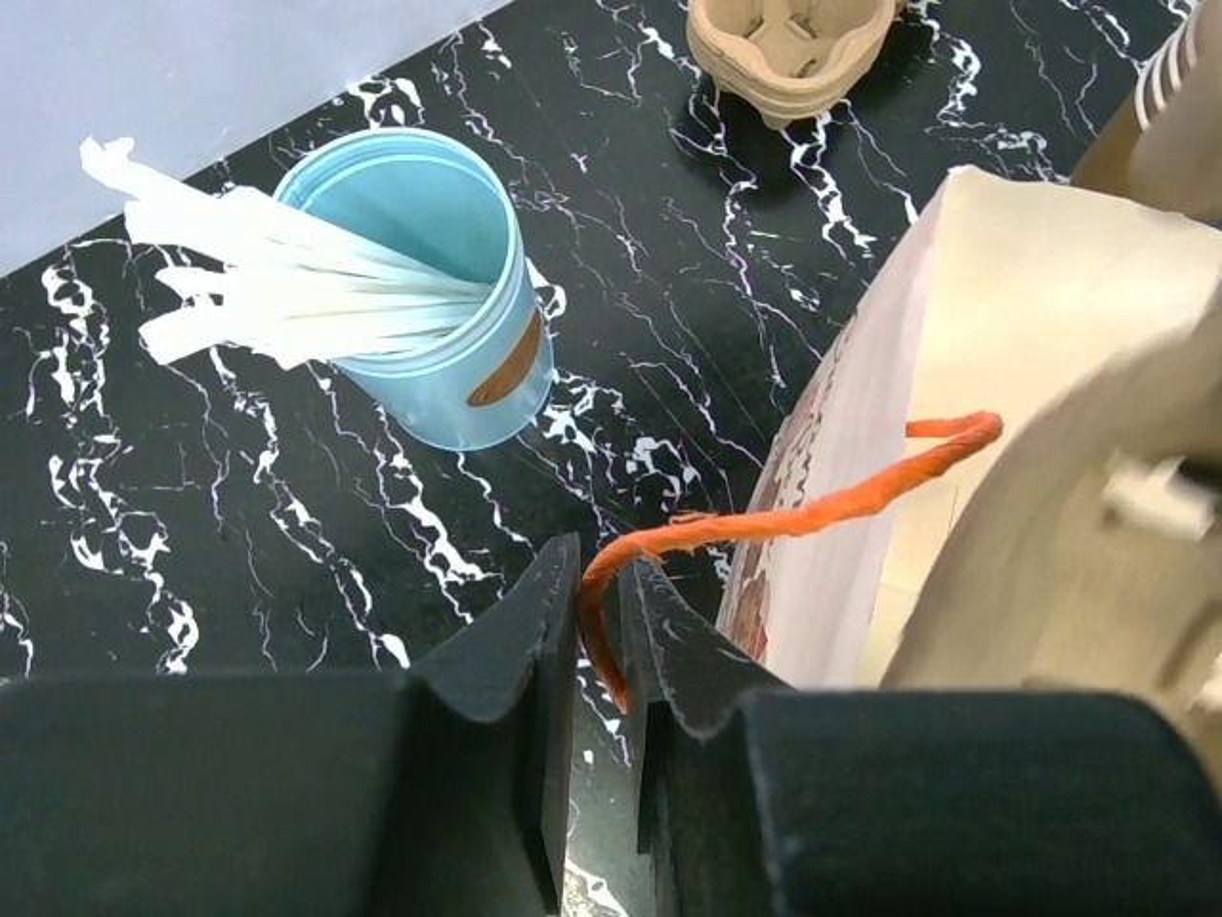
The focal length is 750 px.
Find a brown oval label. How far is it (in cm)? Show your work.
Position in the image: (506, 377)
Opposite edges: (483, 405), (541, 327)
Size in pixels = √((541 - 483)² + (405 - 327)²) = 97 px
Actual size ≈ 4.8 cm
Depth = focal length × actual size / size in pixels = 750 × 4.8 / 97 = 37.1 cm
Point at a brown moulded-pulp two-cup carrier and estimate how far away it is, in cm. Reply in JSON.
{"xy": [791, 56], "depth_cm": 46.3}
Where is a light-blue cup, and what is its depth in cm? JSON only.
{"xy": [409, 190], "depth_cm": 34.8}
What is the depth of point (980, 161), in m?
0.475
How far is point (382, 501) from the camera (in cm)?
43.8
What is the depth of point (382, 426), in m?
0.447
